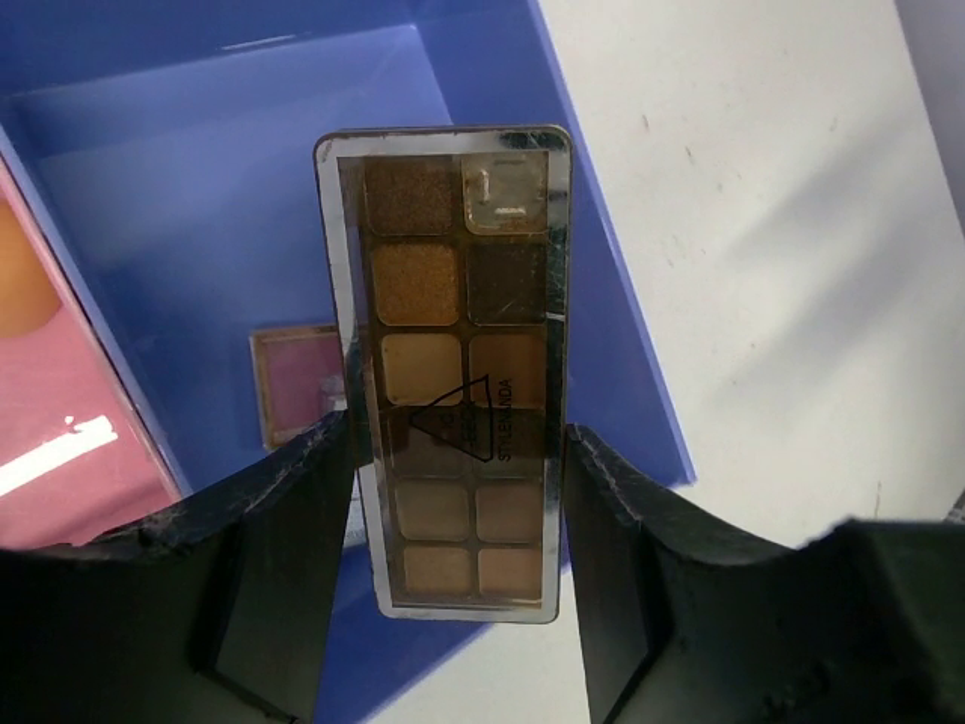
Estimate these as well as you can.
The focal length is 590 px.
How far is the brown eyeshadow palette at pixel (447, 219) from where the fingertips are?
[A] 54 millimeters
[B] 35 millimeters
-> A
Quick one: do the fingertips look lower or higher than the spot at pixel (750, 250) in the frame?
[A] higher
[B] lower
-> B
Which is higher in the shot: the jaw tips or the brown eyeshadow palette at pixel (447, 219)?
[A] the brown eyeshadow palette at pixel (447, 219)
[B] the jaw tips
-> A
